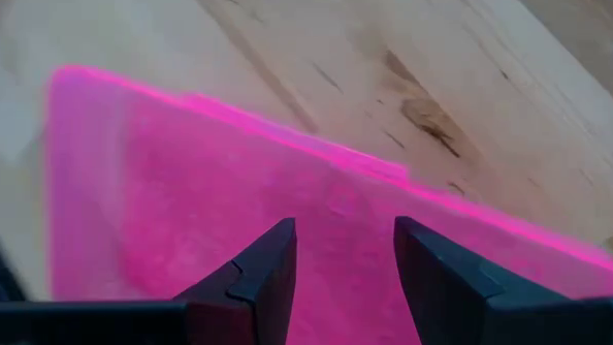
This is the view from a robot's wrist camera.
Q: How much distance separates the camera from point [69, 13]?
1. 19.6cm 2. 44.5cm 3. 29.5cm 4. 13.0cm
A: 1.
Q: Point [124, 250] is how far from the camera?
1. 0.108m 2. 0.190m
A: 2.
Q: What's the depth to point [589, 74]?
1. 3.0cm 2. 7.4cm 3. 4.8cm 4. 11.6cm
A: 4.
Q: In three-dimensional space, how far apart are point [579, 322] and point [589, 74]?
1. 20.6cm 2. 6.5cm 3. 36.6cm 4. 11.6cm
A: 4.
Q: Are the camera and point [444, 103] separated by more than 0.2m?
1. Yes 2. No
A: 2.
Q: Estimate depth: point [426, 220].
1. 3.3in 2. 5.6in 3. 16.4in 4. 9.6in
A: 2.
